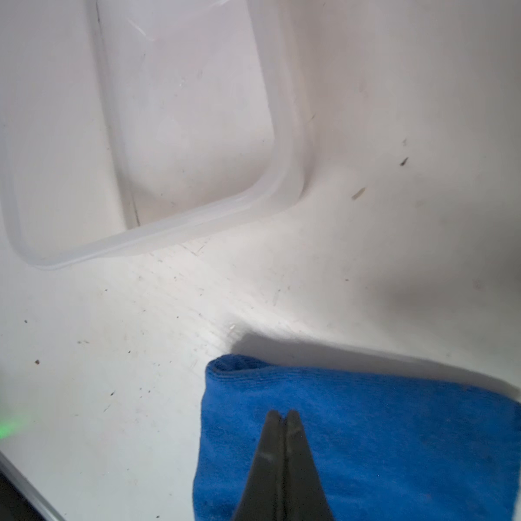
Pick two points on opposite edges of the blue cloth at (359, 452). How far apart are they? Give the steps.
Real size ~ 16.3 cm
Opposite edges: (201, 436), (520, 469)
Size in the image = sqrt((520 - 201)**2 + (469 - 436)**2) = 321 px
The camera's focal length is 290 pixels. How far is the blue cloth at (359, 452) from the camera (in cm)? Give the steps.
Depth = focal length * real size / size in the image = 290 * 16.3 / 321 = 14.7 cm
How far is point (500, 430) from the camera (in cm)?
13.6
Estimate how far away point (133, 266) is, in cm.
19.3
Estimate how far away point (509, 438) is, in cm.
13.5
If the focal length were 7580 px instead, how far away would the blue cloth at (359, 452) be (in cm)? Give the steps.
Depth = focal length * real size / size in the image = 7580 * 16.3 / 321 = 384.9 cm
